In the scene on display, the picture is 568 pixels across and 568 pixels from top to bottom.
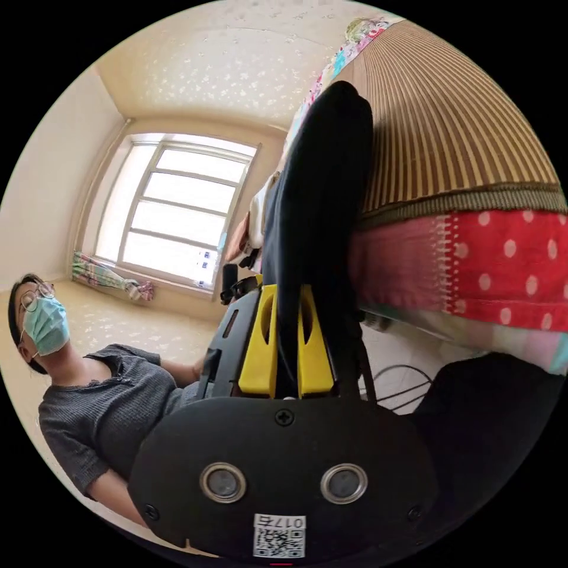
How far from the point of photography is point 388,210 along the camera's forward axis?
0.10 meters

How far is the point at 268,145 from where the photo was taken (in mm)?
1494

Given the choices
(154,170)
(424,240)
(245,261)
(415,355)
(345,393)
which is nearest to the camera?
(345,393)

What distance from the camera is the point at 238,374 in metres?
0.06

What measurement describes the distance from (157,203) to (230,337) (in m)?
2.34

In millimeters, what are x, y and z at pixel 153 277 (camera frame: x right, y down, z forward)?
(-1511, -139, 1566)

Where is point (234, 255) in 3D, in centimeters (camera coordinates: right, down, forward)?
(-29.1, -19.6, 93.9)

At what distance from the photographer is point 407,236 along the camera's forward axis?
0.288 feet

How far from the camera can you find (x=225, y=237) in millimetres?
1628

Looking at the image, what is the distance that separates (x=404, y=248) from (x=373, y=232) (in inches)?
1.24

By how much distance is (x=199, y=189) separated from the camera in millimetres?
1592

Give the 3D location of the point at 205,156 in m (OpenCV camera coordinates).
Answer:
(-0.995, -1.670, 1.546)

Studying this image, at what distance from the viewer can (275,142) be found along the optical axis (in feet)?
4.91

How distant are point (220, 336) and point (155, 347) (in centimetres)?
134.0

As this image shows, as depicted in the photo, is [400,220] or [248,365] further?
[400,220]

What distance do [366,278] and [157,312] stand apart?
2.01 metres

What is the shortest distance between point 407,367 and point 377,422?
802 mm

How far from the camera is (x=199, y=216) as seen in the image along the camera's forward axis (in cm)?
163.3

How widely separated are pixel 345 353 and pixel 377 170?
5.88 inches

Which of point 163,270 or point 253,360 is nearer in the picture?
point 253,360

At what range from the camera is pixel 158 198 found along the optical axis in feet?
4.91

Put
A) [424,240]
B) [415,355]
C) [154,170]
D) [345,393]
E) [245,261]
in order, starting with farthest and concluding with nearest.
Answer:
1. [154,170]
2. [245,261]
3. [415,355]
4. [424,240]
5. [345,393]
